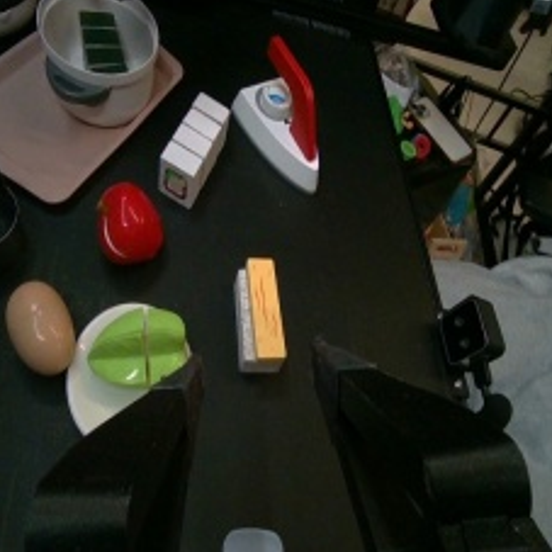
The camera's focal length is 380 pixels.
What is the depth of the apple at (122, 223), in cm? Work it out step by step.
True size ≈ 5.6 cm
Edges: (98, 223), (161, 223)
Apparent size = 161 - 98 = 63 px
Depth = focal length × true size / apparent size = 380 × 5.6 / 63 = 33.8 cm
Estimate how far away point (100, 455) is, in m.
0.073
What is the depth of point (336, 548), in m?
0.318
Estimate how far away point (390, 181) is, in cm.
50.4
